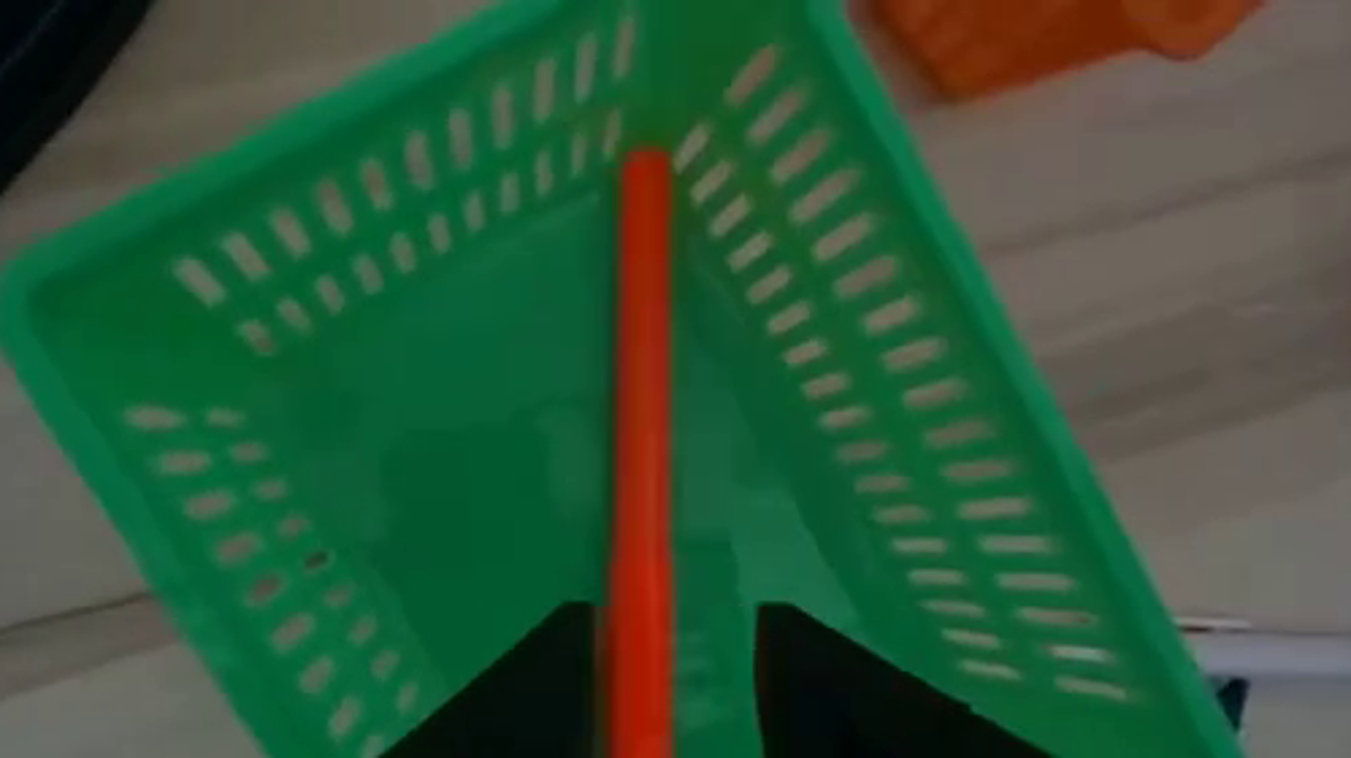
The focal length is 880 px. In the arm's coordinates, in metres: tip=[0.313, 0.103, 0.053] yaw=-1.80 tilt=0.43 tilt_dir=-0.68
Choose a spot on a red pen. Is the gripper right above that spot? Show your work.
Red pen: pixel (643, 515)
Spot straight below the gripper: (650, 630)
Gap right in the picture: about 0.001 m
Gap up in the picture: about 0.017 m
Picture right, in the arm's axes = (cos(yaw), sin(yaw)) = (cos(-1.80), sin(-1.80)) = (-0.227, -0.974)
Picture up, in the arm's axes = (-sin(yaw), cos(yaw)) = (0.974, -0.227)
Move = gap right * picture right + gap up * picture up = 0.001 * (-0.227, -0.974) + 0.017 * (0.974, -0.227) = (0.016, -0.005) m
Target = tip + move = (0.313, 0.103) + (0.016, -0.005) = (0.329, 0.098) m
Length of the move = sqrt(0.016^2 + (-0.005)^2) = 0.017 m
Lined up (within 0.02 m)? 0.017 < 0.02, so yes
